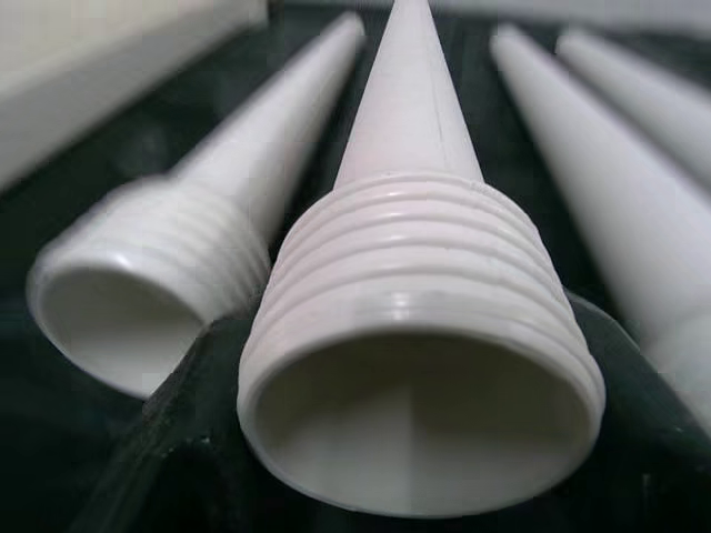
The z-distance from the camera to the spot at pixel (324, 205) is 6.8 centimetres.
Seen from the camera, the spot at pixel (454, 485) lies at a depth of 6.4 centimetres.
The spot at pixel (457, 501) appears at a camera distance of 6.3 centimetres.
